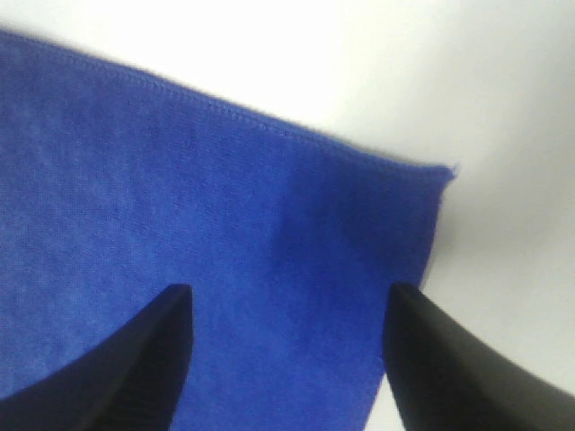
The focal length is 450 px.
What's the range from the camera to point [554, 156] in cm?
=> About 14.6 cm.
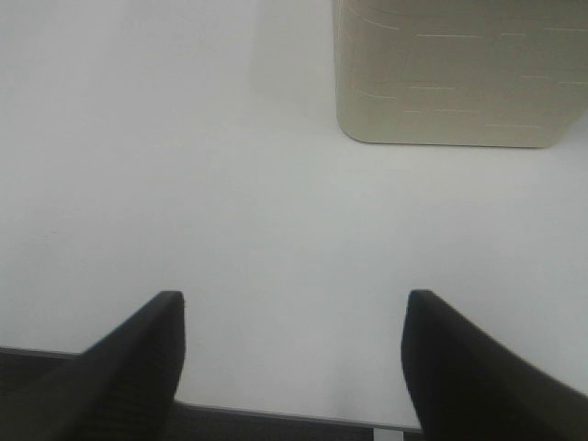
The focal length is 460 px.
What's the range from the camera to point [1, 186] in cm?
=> About 38.1 cm.
